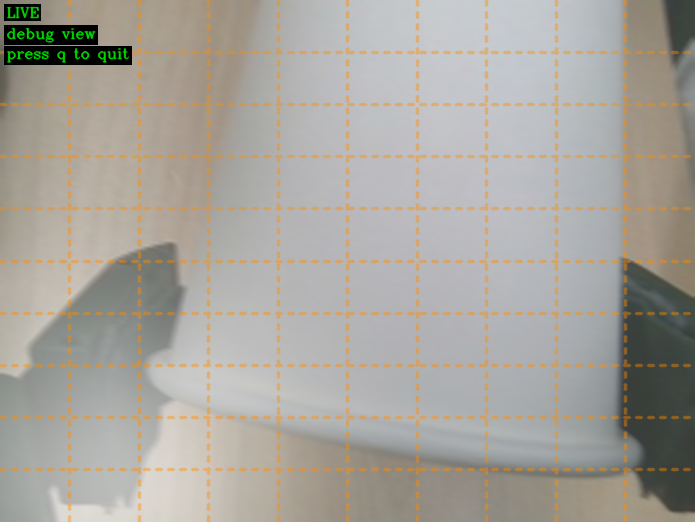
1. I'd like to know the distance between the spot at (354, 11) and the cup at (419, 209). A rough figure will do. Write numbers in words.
three centimetres
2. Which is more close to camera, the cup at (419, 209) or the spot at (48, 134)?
the cup at (419, 209)
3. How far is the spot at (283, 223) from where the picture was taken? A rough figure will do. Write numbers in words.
seven centimetres
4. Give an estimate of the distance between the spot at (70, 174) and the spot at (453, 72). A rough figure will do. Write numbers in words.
fifteen centimetres
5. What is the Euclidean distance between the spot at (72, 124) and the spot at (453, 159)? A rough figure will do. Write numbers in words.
sixteen centimetres
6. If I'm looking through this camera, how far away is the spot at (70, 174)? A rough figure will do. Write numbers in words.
seventeen centimetres
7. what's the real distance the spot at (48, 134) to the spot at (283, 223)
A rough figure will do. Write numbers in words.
fourteen centimetres
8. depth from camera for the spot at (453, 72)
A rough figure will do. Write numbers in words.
seven centimetres
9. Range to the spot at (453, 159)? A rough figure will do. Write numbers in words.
seven centimetres
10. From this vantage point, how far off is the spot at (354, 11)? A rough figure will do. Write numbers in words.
seven centimetres
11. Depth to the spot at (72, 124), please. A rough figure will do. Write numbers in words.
eighteen centimetres
